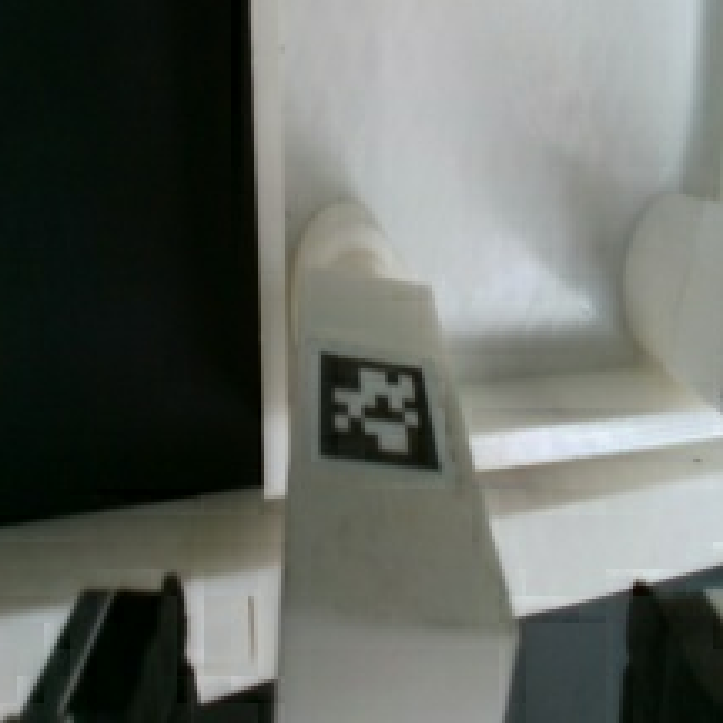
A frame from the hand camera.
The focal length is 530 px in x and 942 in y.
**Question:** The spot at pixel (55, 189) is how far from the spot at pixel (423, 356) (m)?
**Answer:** 0.11 metres

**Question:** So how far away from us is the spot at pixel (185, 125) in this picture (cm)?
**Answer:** 15 centimetres

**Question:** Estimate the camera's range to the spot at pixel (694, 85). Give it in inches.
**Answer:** 7 inches

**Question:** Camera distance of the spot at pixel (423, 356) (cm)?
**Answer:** 11 centimetres

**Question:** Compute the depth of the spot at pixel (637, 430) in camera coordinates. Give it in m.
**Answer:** 0.16 metres

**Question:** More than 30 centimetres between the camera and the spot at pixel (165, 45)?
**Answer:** No

